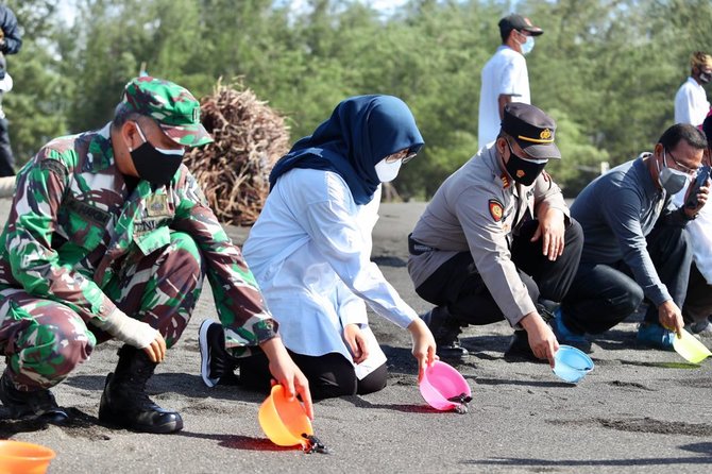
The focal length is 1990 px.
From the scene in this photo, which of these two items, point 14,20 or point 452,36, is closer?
point 14,20

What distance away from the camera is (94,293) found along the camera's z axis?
5.34 m

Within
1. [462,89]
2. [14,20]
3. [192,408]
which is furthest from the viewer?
[462,89]

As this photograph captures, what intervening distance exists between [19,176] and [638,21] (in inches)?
2626

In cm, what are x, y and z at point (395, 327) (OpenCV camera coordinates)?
(21, 48, 1040)

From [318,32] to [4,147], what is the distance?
5170 cm

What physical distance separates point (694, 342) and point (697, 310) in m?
1.39

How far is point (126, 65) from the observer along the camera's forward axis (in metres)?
63.2

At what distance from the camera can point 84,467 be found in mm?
5116

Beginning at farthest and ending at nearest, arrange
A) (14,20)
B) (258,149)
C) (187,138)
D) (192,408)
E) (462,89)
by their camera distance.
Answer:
(462,89) → (258,149) → (14,20) → (192,408) → (187,138)

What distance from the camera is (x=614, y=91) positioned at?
2334 inches

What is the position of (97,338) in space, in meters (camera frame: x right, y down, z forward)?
(-0.77, 0.30, 5.89)

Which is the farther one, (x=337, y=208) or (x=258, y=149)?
(x=258, y=149)

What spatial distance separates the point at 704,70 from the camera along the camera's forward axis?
14349 millimetres

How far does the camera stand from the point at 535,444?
6065 mm

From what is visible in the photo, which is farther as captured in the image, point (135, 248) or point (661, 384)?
point (661, 384)

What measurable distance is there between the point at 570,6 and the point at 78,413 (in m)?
66.3

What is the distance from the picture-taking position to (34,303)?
5.36m

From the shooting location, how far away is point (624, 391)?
7.83 metres

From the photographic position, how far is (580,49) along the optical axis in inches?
2602

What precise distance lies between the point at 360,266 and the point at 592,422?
95 cm

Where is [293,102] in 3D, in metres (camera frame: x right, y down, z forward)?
(-1.72, -3.71, 54.90)

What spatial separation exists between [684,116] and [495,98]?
1.79 m
